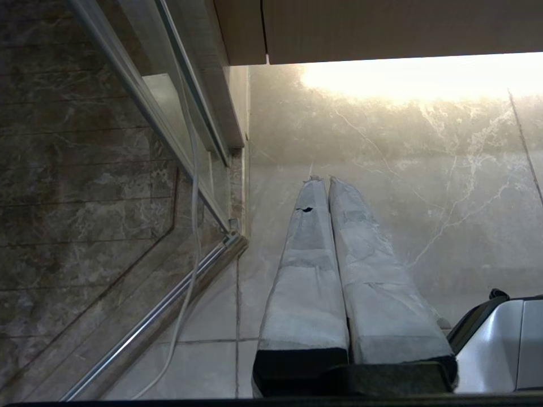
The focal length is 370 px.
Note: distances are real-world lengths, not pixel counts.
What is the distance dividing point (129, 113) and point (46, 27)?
1.079 feet

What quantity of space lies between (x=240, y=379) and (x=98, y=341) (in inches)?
9.40

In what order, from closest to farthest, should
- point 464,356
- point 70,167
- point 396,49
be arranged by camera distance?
point 464,356 → point 396,49 → point 70,167

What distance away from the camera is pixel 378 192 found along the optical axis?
713mm

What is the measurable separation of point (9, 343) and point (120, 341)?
18.9 cm

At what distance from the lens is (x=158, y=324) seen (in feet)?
1.980

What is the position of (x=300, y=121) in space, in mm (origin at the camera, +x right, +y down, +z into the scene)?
(60, -174, 790)

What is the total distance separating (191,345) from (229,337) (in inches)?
2.58

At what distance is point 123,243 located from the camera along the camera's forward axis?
0.675 meters

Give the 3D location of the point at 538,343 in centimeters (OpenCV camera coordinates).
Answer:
(28.4, 15.0, 36.9)

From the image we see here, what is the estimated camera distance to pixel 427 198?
70.0 centimetres

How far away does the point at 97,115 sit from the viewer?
794 mm

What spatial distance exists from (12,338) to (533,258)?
0.917 m

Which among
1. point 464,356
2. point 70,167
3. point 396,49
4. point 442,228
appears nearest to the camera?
point 464,356

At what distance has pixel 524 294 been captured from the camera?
0.544 m

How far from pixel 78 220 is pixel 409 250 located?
617 mm

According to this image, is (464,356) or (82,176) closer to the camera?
(464,356)

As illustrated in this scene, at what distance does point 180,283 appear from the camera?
62.3cm

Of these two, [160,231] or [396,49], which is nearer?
[396,49]

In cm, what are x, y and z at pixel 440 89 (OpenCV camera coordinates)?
(37.3, -25.1, 79.4)

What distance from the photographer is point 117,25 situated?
271 mm

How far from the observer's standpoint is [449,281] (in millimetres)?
637

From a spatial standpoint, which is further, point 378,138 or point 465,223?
point 378,138
